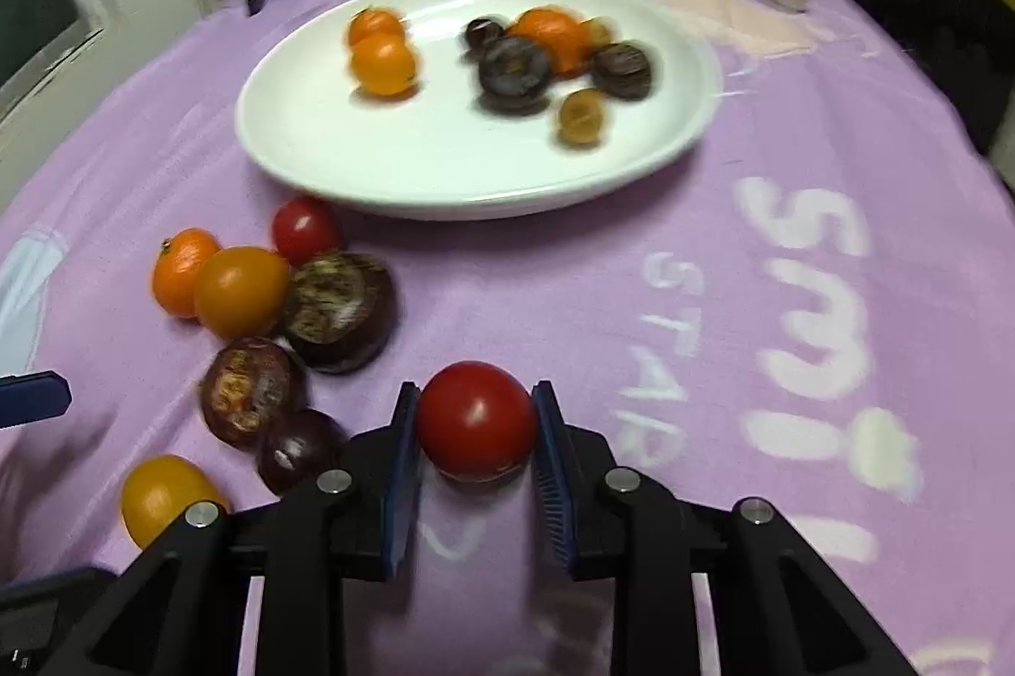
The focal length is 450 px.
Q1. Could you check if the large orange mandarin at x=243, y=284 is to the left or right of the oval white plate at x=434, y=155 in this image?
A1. left

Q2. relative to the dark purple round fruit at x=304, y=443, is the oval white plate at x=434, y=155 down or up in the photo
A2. up

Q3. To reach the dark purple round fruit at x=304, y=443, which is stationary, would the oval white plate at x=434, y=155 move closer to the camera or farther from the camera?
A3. closer

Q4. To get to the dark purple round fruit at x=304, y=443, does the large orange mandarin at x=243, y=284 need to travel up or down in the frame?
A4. down

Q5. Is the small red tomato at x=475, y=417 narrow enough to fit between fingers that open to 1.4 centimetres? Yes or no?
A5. No

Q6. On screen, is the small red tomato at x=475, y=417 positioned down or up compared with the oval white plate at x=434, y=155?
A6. down

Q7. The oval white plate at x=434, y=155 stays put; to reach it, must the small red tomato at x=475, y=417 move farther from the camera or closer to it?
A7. farther

